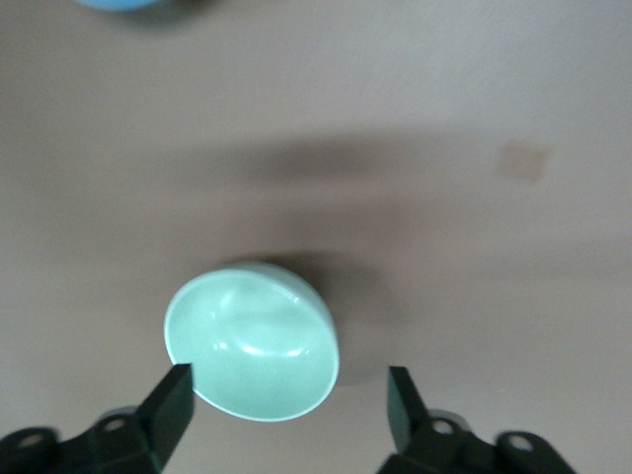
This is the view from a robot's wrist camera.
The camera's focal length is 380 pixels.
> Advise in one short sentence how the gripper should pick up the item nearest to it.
Pinch the bowl gently by its rim, with one finger inside and one outside.
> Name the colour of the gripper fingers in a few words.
Black
> The spot at pixel (x=315, y=450) and the spot at pixel (x=438, y=163): which of them is farther from the lens?
The spot at pixel (x=315, y=450)
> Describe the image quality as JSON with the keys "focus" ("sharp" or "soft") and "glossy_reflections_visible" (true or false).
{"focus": "soft", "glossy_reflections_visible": true}
